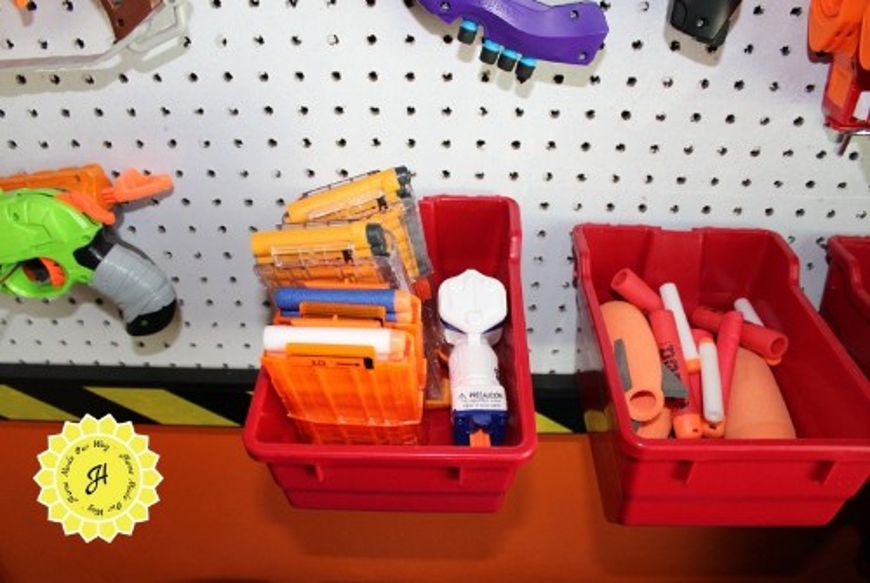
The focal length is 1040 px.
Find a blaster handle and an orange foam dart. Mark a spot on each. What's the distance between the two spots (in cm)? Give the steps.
Blaster handle: at (129, 284), depth ~ 67.1 cm
Orange foam dart: at (635, 359), depth ~ 66.0 cm
Difference in the image plane ~ 32.9 cm
Depth difference = 67.1 - 66.0 = 1.1 cm
Straight-line distance = sqrt(difference in the image plane**2 + depth difference**2) = sqrt(32.9**2 + 1.1**2) = 32.9 cm
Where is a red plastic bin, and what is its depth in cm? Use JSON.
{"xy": [435, 453], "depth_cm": 58.4}
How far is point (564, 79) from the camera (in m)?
0.654
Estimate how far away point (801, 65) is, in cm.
64.4
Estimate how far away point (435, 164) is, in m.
0.695
